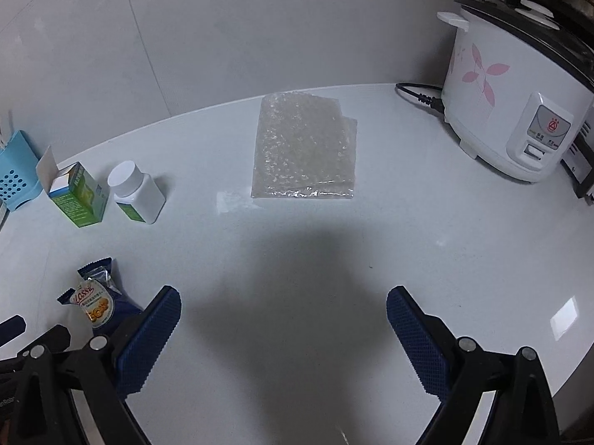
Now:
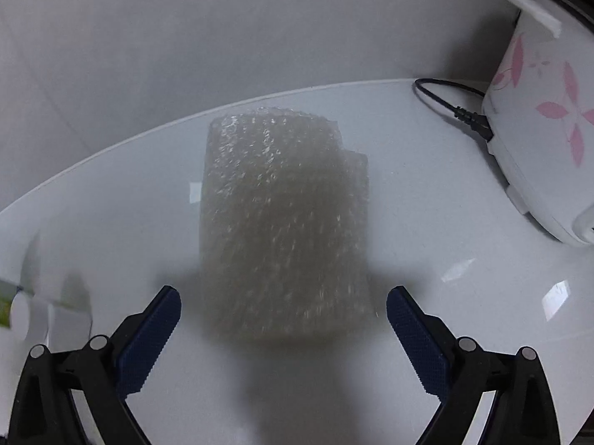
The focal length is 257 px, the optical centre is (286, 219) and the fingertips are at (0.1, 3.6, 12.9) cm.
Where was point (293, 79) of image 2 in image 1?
[314, 78]
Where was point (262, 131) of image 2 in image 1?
[294, 102]
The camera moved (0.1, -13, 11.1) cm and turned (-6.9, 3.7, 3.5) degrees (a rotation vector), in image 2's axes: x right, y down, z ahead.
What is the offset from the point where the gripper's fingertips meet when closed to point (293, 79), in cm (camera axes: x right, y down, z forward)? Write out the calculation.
Match in image 1: (314, 78)
Lens distortion: too large to triangulate
Depth by eye ≈ 23.8 cm
Right of the camera ≈ 0.7 cm
Down from the camera ≈ -14.5 cm
Offset = (right, down, depth) - fingertips = (0.7, -14.5, 23.8) - (0.1, 3.6, 12.9) = (0.6, -18.1, 10.9) cm
Would closing now pinch that exact spot? no
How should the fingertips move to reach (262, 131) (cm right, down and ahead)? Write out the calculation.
Match in image 1: (294, 102)
Lens distortion: too large to triangulate
Depth by eye ≈ 19.7 cm
Right of the camera ≈ -1.9 cm
Down from the camera ≈ -7.0 cm
Offset = (right, down, depth) - fingertips = (-1.9, -7.0, 19.7) - (0.1, 3.6, 12.9) = (-2.0, -10.6, 6.8) cm
Would closing now pinch that exact spot? no
